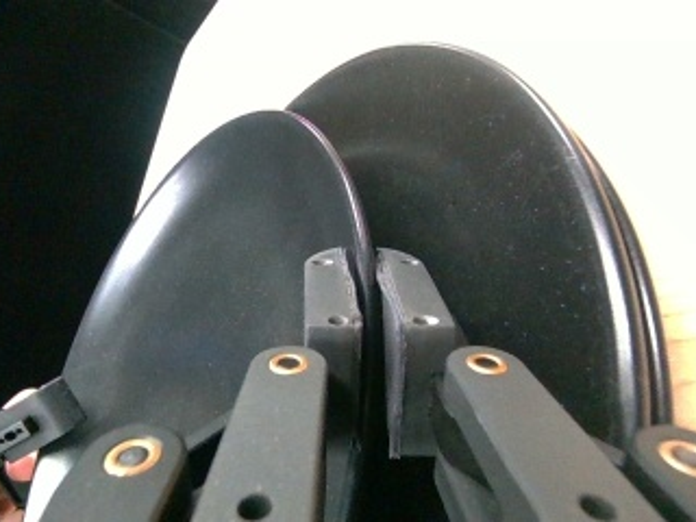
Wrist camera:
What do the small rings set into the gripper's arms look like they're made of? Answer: Copper- or brass-coloured metal
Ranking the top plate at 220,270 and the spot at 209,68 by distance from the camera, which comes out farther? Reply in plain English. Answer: That would be the spot at 209,68.
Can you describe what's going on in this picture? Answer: A dark grey two-jawed gripper is pinching the edge of a glossy black plate, which is tilted up on its side. More black plates sit together just to the right, against a bright, washed-out background with some light wood colour at the right edge. The upper left is very dark, and a bit of what looks like a hand shows at the lower left.
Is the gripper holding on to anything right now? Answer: Yes, the rim of a black plate
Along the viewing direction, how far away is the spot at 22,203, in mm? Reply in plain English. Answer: 1031 millimetres, roughly.
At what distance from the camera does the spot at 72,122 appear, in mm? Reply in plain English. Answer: About 1068 millimetres.
